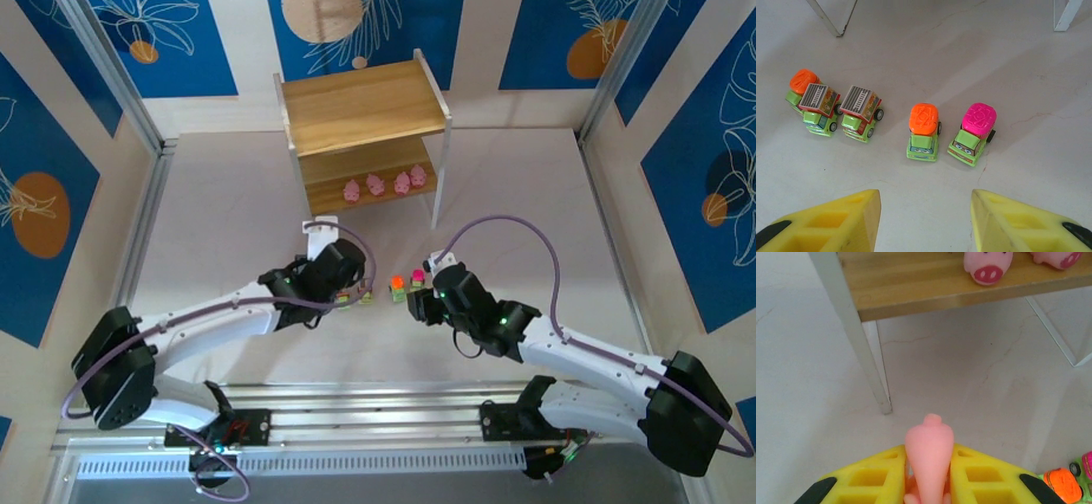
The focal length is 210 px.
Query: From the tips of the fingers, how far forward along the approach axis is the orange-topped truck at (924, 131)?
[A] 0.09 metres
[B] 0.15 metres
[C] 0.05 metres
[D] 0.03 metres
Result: [A]
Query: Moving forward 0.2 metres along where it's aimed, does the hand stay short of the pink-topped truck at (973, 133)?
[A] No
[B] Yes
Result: [A]
